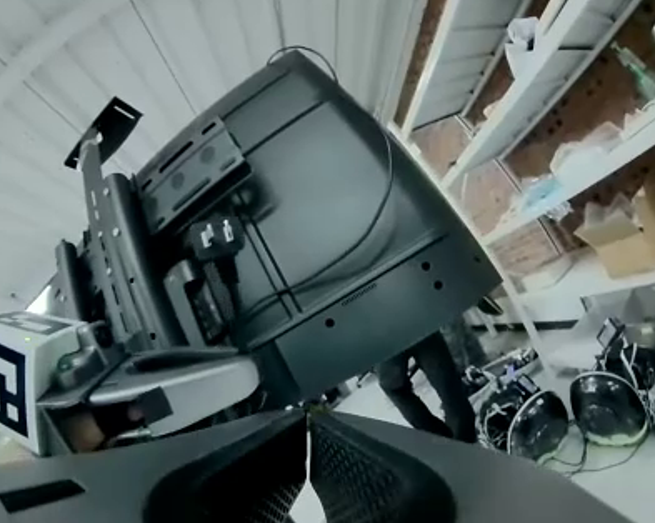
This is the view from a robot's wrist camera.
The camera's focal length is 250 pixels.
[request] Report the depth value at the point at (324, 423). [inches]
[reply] 3.5 inches
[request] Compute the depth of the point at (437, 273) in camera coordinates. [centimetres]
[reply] 31.9 centimetres
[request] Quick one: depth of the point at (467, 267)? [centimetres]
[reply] 32.5 centimetres
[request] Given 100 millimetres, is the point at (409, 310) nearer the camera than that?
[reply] no
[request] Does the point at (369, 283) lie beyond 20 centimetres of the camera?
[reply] yes
